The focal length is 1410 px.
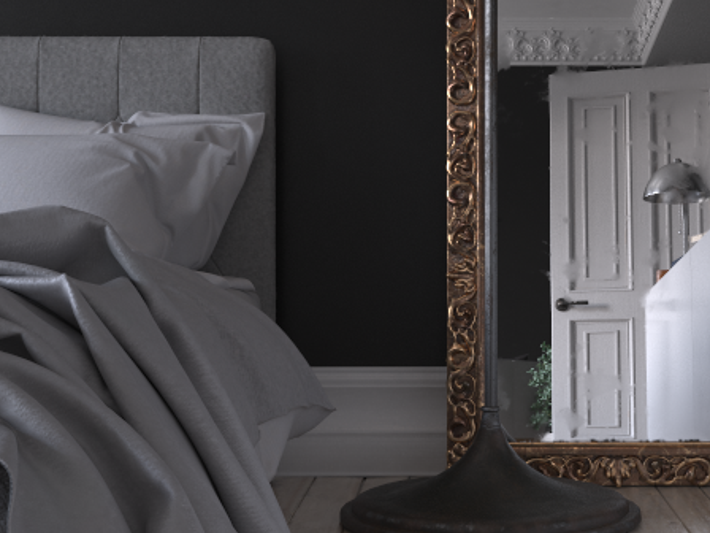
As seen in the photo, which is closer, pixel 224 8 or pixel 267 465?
pixel 267 465

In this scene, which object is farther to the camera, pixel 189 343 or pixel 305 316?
pixel 305 316

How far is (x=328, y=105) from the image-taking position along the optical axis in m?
4.25

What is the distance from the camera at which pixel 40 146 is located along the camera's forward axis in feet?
12.0

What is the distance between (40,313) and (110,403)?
17cm

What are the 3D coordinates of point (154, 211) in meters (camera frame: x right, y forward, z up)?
(-0.52, 3.73, 0.14)

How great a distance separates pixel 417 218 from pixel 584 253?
0.52 metres

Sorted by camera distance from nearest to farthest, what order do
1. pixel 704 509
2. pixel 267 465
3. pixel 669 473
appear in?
pixel 267 465, pixel 704 509, pixel 669 473

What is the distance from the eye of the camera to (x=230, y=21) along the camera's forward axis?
426cm

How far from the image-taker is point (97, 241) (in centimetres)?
209

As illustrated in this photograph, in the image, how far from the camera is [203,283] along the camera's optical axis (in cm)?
324

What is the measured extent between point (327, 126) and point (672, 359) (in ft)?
4.06

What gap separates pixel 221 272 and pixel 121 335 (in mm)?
2192

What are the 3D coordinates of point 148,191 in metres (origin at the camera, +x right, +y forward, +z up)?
(-0.53, 3.72, 0.20)

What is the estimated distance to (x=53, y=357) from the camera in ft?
5.77

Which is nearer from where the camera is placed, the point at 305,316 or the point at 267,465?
the point at 267,465

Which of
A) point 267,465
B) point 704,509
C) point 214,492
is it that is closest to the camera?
point 214,492

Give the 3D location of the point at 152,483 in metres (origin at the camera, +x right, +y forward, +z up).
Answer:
(-0.23, 1.66, -0.25)

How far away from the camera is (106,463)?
5.60ft

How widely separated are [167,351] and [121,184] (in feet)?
5.64

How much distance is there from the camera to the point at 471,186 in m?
4.06

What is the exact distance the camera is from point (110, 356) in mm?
1827

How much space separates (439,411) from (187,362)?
2.23m
